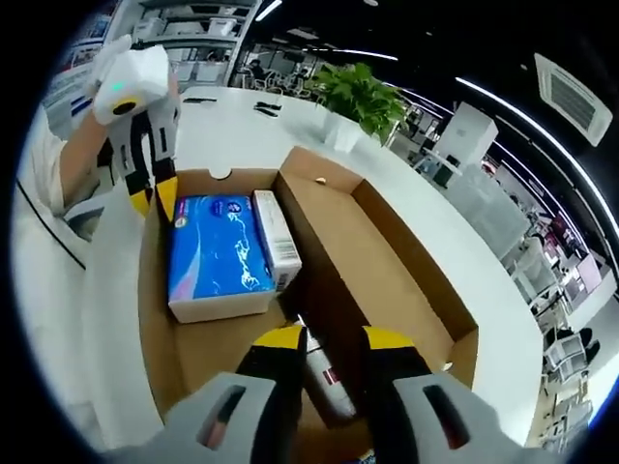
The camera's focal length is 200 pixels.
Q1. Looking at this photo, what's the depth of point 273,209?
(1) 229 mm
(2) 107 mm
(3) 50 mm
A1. 1

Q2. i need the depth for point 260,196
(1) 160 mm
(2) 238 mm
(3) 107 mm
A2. 2

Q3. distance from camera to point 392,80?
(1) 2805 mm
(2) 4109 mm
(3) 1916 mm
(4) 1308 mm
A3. 2

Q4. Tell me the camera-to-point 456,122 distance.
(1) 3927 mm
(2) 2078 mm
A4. 1

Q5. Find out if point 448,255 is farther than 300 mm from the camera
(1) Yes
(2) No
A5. 1

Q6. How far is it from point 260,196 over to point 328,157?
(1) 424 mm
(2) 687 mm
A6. 1

